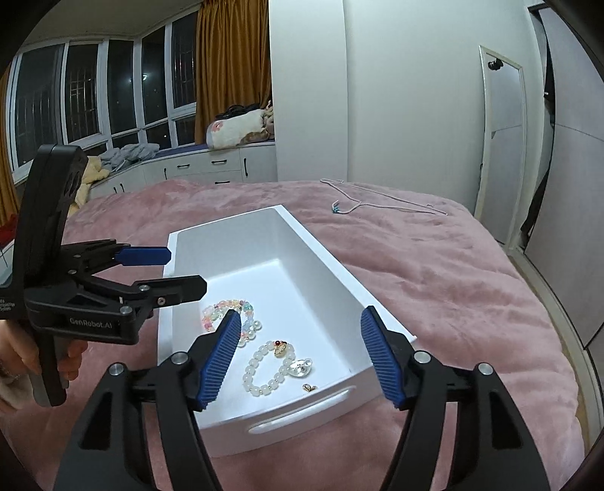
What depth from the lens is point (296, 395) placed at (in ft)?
0.666

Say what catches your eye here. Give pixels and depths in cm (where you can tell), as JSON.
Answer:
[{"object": "cord necklace", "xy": [381, 198]}, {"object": "white storage box", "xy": [360, 293], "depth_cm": 18.9}, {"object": "small gold trinket", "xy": [310, 387]}, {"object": "standing mirror", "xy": [503, 144]}, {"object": "pink bedspread", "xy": [452, 272], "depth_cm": 31.4}]

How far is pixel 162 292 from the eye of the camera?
0.124 meters

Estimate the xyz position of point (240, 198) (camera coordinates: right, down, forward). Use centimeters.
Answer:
(-17.6, -15.0, 63.4)

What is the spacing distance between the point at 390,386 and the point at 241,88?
7.521 feet

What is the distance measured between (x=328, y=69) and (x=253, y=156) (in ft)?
2.677

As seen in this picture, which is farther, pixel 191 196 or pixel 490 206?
pixel 490 206

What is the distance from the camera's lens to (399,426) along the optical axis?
153 millimetres

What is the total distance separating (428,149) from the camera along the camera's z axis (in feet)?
3.411

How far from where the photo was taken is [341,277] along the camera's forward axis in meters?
0.210

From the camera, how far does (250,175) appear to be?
1575mm

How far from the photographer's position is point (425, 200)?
1.859 feet

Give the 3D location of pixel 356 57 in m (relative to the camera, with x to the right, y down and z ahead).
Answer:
(0.275, -0.961, 0.833)

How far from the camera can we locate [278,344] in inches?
10.09

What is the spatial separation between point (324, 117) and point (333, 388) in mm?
1169

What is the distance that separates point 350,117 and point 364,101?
0.382 ft

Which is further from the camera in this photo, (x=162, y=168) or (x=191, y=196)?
(x=162, y=168)

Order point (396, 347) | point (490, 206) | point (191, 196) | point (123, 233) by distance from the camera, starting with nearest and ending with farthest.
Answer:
point (396, 347) → point (123, 233) → point (191, 196) → point (490, 206)
